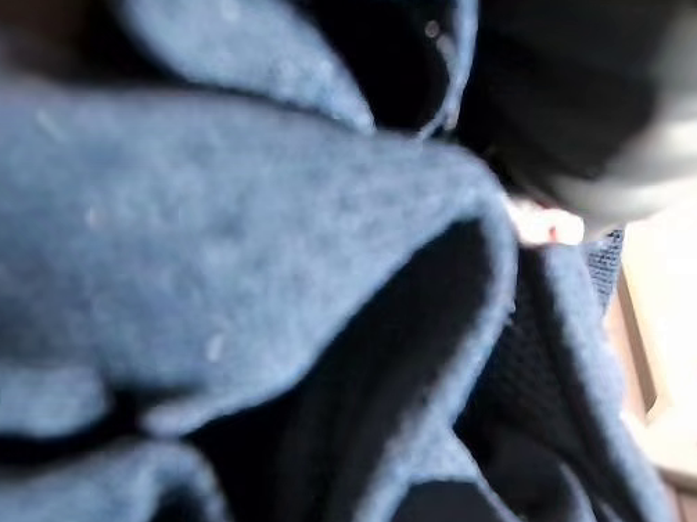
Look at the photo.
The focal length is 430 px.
estimated 3D distance, the point at column 205, row 370 to the point at column 651, row 118 - 6.9 cm.
depth of the point at column 295, row 270 - 5.0 cm.
the point at column 172, row 10 depth from viewpoint - 4.4 cm.
the point at column 205, row 370 camera range - 4.7 cm.
d(the point at column 586, row 117, the point at column 39, row 90) - 6.8 cm.
distance the point at column 506, row 2 to the point at column 295, row 270 - 4.7 cm.
camera proximity the point at column 39, row 90 vs the point at column 651, row 118 - The point at column 39, row 90.
the point at column 586, row 117 range from camera - 6.6 cm.
